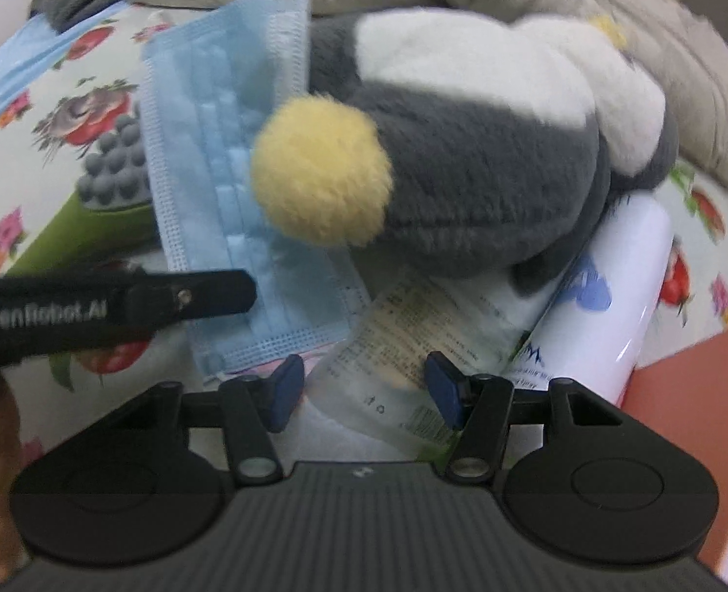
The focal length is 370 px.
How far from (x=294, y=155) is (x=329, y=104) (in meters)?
0.021

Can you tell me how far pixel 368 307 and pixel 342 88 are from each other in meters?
0.108

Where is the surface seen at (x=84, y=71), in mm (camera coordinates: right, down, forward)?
(-296, -231, 239)

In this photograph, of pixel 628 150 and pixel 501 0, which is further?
pixel 501 0

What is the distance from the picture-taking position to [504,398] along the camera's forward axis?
93 millimetres

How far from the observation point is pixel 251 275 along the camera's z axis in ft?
0.562

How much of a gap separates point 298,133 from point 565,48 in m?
0.181

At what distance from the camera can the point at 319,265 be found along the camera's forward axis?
0.179 metres

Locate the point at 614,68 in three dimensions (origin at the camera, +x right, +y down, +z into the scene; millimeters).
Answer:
(156, -138, 150)

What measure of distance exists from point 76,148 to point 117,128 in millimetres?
106

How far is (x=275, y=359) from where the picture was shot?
0.173 meters

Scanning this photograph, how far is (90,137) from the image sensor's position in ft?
0.705

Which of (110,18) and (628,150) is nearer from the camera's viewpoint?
(628,150)

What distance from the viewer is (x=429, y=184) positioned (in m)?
0.107

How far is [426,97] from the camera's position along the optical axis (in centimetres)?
11.3

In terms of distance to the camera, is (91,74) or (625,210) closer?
(625,210)

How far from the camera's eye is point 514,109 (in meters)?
0.113
